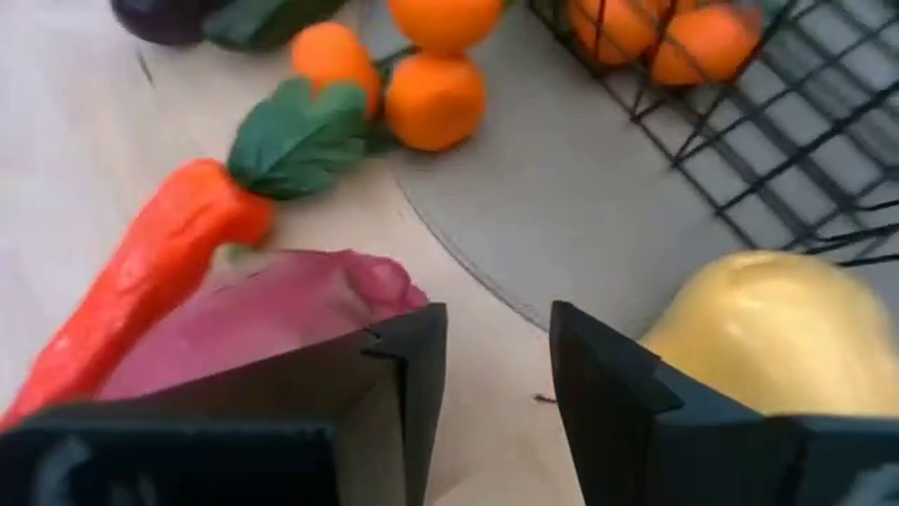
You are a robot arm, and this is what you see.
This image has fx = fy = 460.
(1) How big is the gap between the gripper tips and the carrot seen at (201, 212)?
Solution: 121 mm.
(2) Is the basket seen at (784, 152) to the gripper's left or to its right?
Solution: Right.
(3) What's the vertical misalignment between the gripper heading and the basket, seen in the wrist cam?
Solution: Up 26 mm.
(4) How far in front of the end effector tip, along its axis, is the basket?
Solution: 117 mm.
